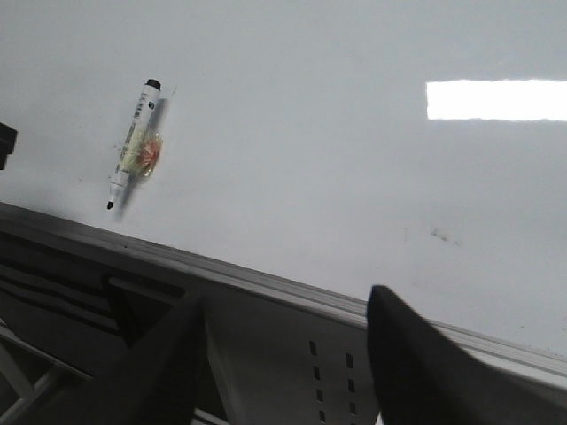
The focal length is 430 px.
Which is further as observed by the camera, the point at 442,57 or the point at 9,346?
the point at 9,346

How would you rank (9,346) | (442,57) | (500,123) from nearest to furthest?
(500,123) < (442,57) < (9,346)

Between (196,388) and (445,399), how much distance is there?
5.9 cm

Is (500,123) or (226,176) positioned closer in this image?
(500,123)

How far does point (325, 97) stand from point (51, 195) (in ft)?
1.036

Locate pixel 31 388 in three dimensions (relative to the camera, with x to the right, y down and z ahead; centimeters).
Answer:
(-71.3, 51.6, 121.8)

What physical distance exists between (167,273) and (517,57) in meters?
0.334

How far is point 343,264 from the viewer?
13.06 inches

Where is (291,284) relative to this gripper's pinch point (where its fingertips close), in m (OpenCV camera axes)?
(0.003, 0.033, 0.227)

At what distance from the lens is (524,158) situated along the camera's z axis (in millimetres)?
297

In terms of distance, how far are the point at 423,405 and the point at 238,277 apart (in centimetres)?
29.1

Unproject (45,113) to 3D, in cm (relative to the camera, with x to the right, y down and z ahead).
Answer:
(-27.8, -10.3, 50.3)

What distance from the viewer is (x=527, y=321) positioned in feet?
0.911

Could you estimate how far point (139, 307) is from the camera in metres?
0.585

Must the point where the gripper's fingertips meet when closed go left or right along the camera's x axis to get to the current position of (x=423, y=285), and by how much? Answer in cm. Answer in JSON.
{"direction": "right", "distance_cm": 9.5}

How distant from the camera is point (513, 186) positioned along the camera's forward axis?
0.296 metres

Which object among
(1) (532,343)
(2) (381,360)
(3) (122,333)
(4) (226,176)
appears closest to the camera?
(2) (381,360)

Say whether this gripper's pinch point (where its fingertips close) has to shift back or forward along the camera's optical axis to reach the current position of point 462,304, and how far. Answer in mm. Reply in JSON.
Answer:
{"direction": "forward", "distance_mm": 177}

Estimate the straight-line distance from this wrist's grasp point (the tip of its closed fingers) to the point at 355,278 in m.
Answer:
0.216

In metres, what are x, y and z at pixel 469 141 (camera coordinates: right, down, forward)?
(0.131, -0.045, 0.313)

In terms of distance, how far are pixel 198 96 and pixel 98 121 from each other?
4.91 inches

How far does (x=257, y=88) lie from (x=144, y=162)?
132mm

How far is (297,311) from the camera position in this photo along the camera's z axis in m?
0.345

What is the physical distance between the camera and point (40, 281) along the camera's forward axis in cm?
65.1

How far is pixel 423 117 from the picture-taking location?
33.0 centimetres

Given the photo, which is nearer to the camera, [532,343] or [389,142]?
[532,343]

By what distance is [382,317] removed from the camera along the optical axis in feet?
0.326
